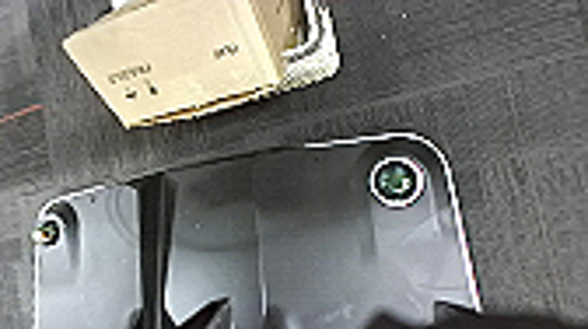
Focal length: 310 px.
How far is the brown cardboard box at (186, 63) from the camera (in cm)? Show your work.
Physical size: about 27.6 cm
Edge pixels: (78, 63), (281, 63)
Apparent size = 281 - 78 = 203 px
Distance = focal length * physical size / apparent size = 310 * 27.6 / 203 = 42.1 cm
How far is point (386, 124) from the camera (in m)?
0.60
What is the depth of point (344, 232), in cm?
34.5
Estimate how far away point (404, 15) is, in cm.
58.2
